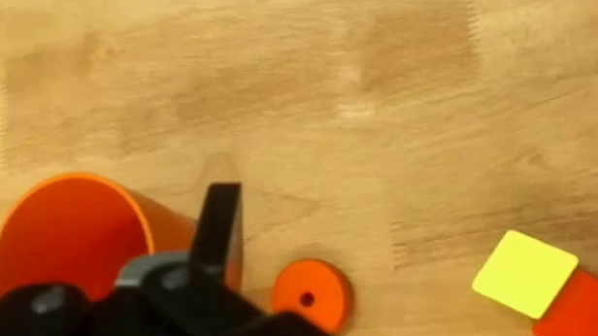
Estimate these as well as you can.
Depth check: is the yellow block at pixel (525, 275) in front of the surface at (377, 305) from the camera's point of view? Reply YES or NO.
YES

What is the depth value of the surface at (345, 100)? Roughly is fine. Write numbers in words.
Thirty-five centimetres

The surface at (486, 146) — depth? Roughly is fine. Write numbers in words.
Thirty-two centimetres

At what distance from the camera does the surface at (202, 75) appear? Roughly is fine. Write numbers in words.
Thirty-eight centimetres

distance from camera to the surface at (345, 254)? Roughly is fine. Write numbers in words.
Thirty-four centimetres

